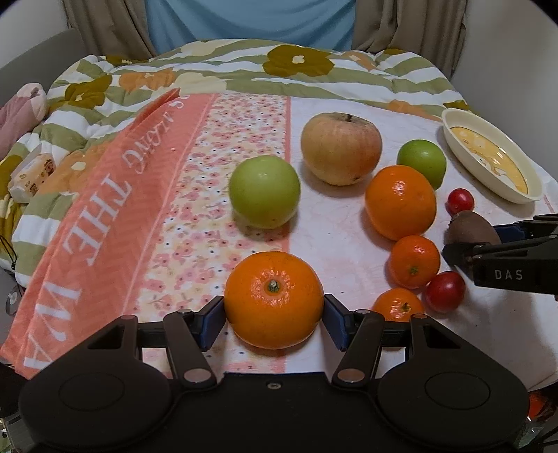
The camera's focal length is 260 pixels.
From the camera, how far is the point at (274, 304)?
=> around 0.127 m
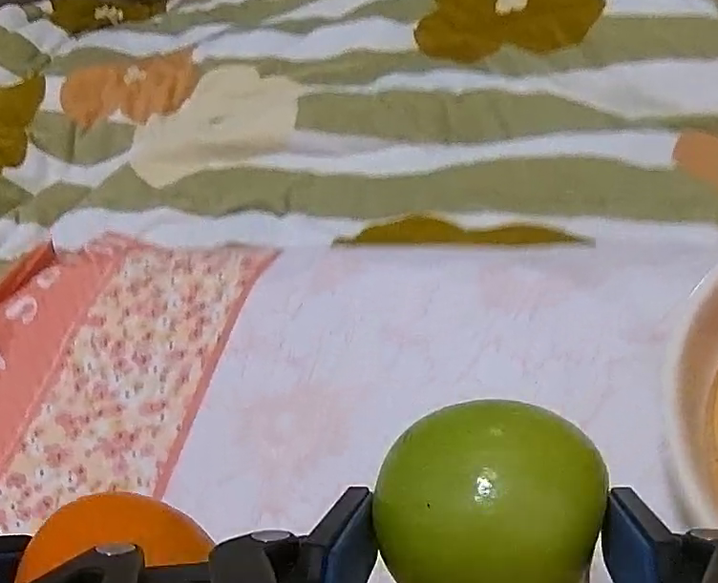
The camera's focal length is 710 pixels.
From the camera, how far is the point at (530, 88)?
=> around 0.747 m
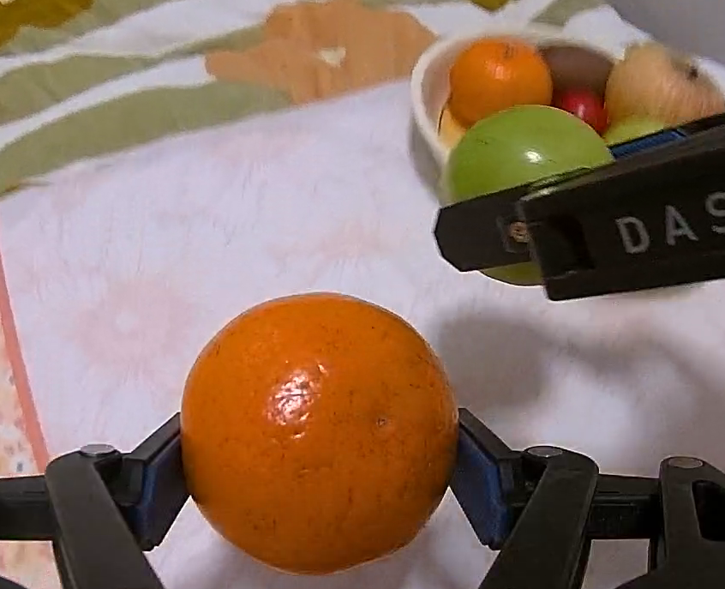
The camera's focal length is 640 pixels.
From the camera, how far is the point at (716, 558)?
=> around 0.066 m
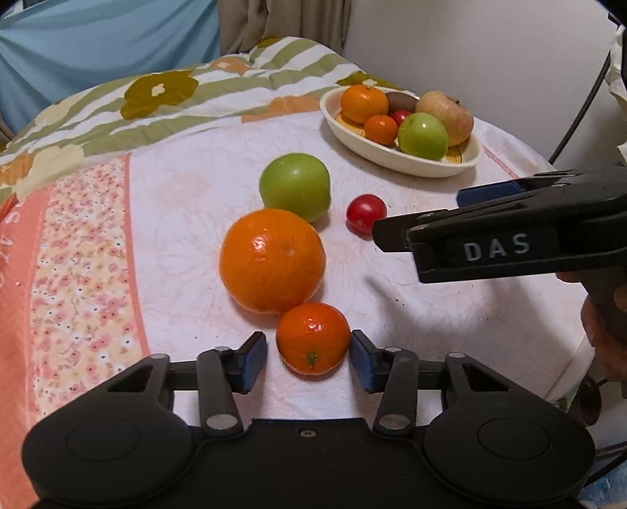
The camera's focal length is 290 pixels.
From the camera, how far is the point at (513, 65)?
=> around 0.574 m
